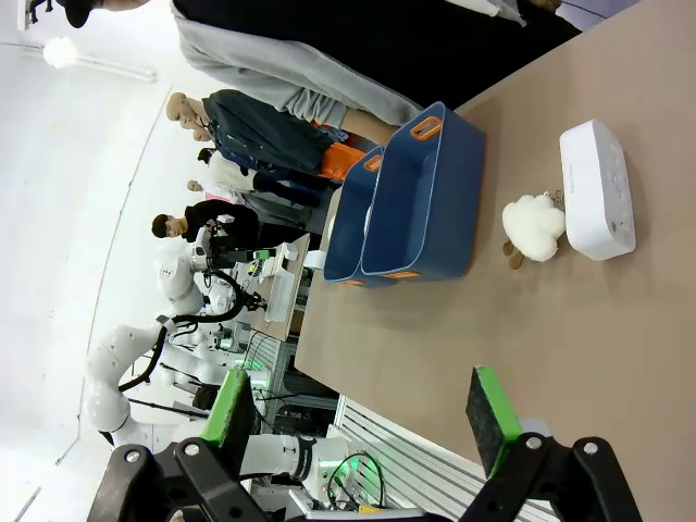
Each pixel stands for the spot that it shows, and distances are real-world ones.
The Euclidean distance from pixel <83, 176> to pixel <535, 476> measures 4.97 meters.
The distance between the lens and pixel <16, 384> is 3.31 meters.
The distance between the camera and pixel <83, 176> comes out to 3.77 meters.
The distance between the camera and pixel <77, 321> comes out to 3.77 meters.
